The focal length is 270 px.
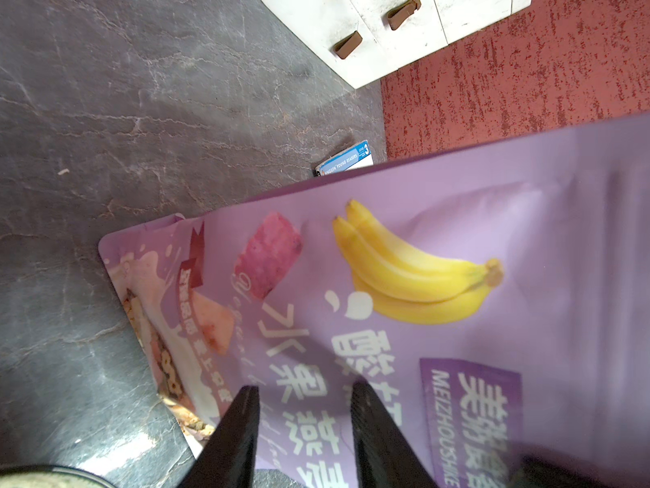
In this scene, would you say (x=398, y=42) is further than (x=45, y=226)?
Yes

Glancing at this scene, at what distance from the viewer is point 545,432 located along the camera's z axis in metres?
0.077

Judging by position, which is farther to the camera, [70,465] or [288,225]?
[70,465]

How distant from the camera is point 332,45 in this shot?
38.2cm

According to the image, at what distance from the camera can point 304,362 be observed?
9.7 centimetres

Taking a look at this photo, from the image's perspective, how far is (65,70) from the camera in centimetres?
14.5

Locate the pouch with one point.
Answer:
(466, 236)

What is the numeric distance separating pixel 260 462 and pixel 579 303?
12.1 centimetres

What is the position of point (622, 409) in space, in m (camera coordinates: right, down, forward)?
(0.066, 0.035, 0.066)

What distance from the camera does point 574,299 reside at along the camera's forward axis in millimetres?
66

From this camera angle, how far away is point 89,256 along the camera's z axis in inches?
5.77

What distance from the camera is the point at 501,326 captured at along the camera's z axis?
75 mm

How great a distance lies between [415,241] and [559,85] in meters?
0.657

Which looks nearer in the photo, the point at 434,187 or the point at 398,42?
the point at 434,187

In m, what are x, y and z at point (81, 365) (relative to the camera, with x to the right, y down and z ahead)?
(-0.132, 0.062, 0.139)

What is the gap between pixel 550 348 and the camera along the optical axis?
0.071 meters

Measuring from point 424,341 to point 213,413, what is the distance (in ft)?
0.319

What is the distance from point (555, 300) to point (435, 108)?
0.670 m
